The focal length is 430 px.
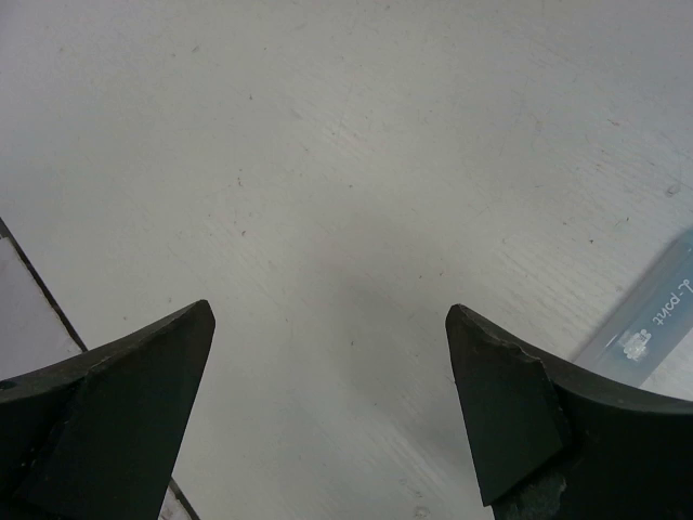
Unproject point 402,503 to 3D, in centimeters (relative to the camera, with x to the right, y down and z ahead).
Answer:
(2.7, 11.4, 20.2)

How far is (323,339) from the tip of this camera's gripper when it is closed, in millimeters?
83

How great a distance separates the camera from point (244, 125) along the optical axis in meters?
0.27

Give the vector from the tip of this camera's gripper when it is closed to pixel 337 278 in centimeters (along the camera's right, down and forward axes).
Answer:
(0.1, -1.0, 8.2)

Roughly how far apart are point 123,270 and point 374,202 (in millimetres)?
178

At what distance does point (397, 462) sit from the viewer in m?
0.21

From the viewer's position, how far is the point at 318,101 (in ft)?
0.83

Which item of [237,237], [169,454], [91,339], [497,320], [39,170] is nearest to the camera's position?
[169,454]

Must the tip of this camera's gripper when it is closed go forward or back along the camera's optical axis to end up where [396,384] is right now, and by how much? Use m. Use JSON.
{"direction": "forward", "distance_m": 0.063}

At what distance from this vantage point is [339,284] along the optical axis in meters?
0.23

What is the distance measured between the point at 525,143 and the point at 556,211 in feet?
0.12

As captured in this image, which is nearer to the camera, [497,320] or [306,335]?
[497,320]

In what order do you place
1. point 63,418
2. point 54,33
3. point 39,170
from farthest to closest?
point 54,33 → point 39,170 → point 63,418

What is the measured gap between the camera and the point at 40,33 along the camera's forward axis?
0.36m

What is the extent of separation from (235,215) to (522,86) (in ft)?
0.57

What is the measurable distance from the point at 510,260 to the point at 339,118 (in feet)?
0.41

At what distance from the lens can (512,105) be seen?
21.4cm

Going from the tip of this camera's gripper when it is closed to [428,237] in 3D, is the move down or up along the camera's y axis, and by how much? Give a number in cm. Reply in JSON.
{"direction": "up", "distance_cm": 3.1}

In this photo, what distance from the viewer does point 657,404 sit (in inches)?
2.58

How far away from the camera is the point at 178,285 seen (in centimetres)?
26.8

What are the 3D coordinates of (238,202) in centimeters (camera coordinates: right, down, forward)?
(-6.7, -4.0, 26.2)

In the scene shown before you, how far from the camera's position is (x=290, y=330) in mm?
236

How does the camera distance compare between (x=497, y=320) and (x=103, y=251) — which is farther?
(x=103, y=251)

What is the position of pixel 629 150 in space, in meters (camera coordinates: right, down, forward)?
(0.130, -0.053, 0.193)

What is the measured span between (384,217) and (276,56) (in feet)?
0.44

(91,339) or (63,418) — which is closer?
(63,418)

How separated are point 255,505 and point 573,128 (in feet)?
0.83
